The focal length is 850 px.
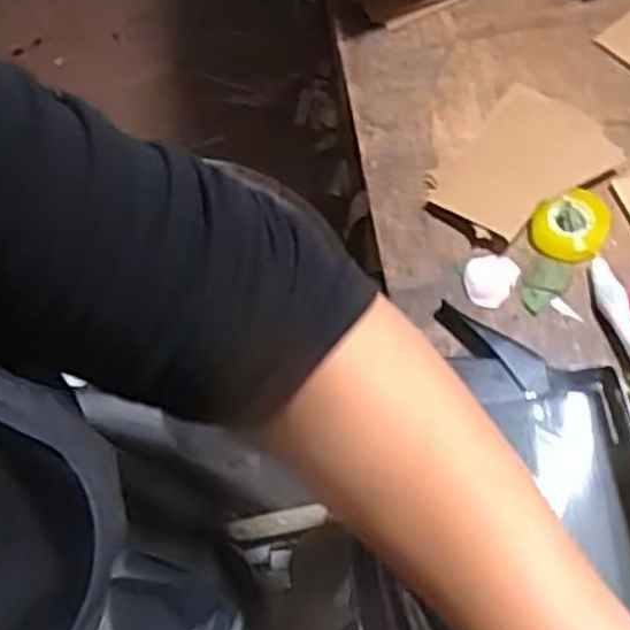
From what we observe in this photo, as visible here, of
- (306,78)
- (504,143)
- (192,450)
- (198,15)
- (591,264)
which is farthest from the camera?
(198,15)

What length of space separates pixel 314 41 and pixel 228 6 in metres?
0.28

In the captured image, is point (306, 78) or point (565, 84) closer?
point (565, 84)

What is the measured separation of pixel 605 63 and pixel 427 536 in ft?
1.77

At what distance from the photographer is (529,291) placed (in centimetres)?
63.6

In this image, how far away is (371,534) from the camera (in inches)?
13.60

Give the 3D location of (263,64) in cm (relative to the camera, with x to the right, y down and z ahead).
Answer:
(-11.0, -55.4, 190.0)

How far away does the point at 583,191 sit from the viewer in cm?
64.9

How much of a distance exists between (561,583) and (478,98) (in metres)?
0.50

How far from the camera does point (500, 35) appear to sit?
2.470 feet

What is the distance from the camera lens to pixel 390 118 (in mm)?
725

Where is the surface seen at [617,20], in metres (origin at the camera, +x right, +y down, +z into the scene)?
(0.269, -0.261, 0.733)

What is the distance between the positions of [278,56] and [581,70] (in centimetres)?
123.3

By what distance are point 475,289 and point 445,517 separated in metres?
0.33

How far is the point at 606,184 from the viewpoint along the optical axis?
2.184 ft

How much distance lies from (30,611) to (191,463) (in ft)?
0.93

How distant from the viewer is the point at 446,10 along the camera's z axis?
760 mm

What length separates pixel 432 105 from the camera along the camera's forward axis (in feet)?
2.38

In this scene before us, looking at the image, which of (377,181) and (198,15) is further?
(198,15)

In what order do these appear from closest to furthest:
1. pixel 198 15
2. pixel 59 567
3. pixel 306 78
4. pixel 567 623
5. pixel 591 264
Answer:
pixel 59 567 → pixel 567 623 → pixel 591 264 → pixel 306 78 → pixel 198 15

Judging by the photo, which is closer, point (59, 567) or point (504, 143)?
point (59, 567)

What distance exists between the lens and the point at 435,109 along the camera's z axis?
0.72m

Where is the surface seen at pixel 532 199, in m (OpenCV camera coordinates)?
(0.170, -0.090, 0.648)
